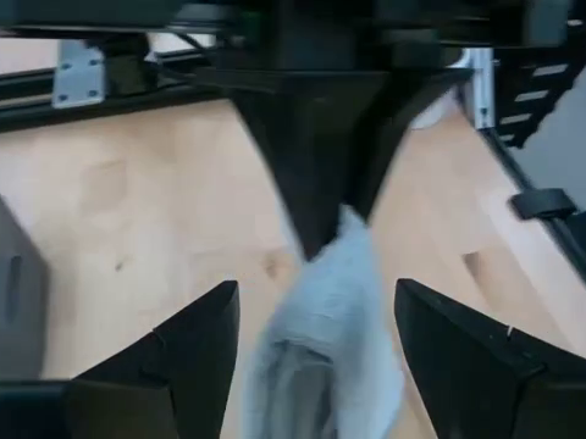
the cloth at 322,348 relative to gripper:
Right 0.1 inches, down 0.8 inches, forward 0.1 inches
